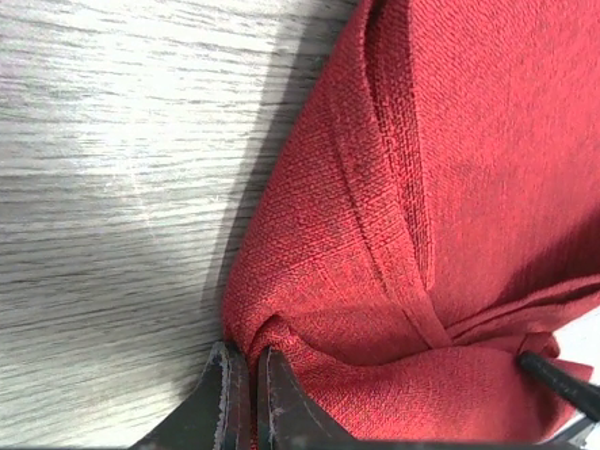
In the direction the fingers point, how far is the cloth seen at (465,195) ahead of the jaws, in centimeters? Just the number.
5.7
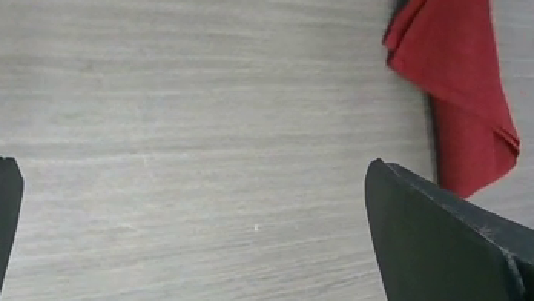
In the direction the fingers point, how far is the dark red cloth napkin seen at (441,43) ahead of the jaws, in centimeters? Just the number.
23.0
